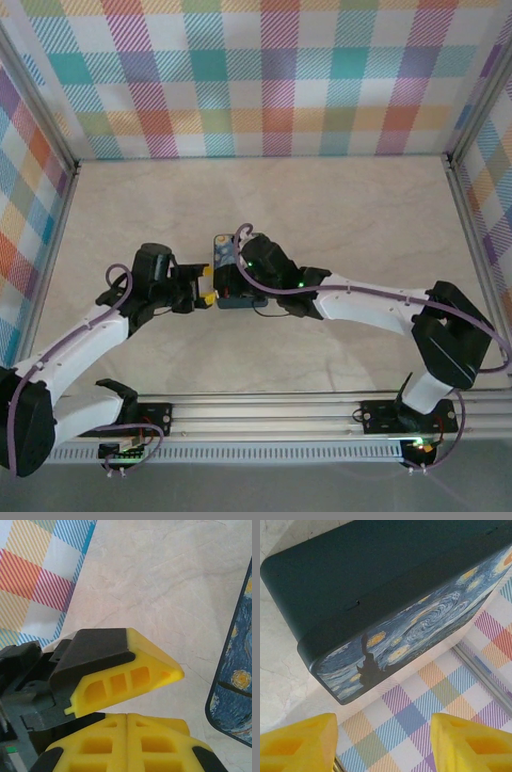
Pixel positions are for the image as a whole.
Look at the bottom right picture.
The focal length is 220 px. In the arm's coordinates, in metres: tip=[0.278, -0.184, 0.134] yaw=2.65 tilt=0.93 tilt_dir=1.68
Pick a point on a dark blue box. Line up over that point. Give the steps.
Dark blue box: at (391, 574)
Spot straight below the gripper: (318, 632)
Error right in the picture ≈ 0.052 m
Error up in the picture ≈ 0.001 m
Picture right, in the arm's axes = (cos(yaw), sin(yaw)) = (cos(2.65), sin(2.65)) = (-0.882, 0.472)
Picture up, in the arm's axes = (-sin(yaw), cos(yaw)) = (-0.472, -0.882)
Move = error right × picture right + error up × picture up = 0.052 × (-0.882, 0.472) + 0.001 × (-0.472, -0.882) = (-0.046, 0.024) m
Target = tip + move = (0.278, -0.184) + (-0.046, 0.024) = (0.232, -0.160) m
Length of the move = √((-0.046)² + 0.024²) = 0.052 m
Lined up before the move (within 0.02 m)? 0.052 ≥ 0.02, so no
